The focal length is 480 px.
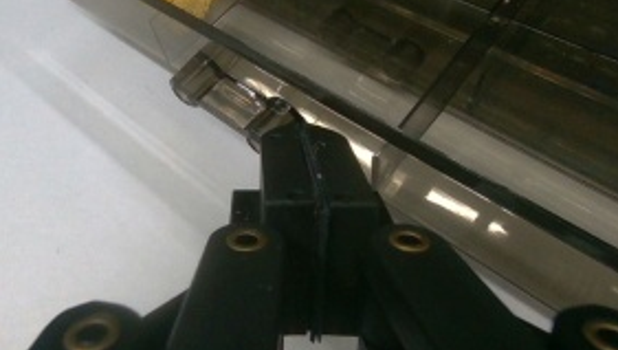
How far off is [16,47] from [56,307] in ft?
0.40

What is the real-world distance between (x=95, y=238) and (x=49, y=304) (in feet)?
0.08

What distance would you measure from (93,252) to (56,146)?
4.8 centimetres

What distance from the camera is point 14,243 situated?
148 mm

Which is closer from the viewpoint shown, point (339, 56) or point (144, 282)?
point (144, 282)

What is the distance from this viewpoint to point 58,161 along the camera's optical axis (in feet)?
0.54

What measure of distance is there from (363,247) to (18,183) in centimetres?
13.9

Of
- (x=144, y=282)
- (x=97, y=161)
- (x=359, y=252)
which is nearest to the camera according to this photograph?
(x=359, y=252)

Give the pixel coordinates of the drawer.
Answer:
(249,42)

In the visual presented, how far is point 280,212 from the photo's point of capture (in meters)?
0.08

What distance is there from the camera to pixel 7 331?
0.13 meters

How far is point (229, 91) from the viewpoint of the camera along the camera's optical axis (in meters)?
0.10

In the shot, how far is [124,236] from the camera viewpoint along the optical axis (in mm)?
148

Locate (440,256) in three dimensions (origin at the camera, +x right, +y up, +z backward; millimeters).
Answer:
(18, -11, -70)

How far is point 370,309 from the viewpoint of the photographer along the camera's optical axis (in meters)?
0.07

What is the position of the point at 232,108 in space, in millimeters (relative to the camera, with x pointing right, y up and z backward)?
(-16, 13, -96)

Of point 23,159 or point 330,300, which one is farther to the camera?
point 23,159

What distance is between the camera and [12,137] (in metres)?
0.17
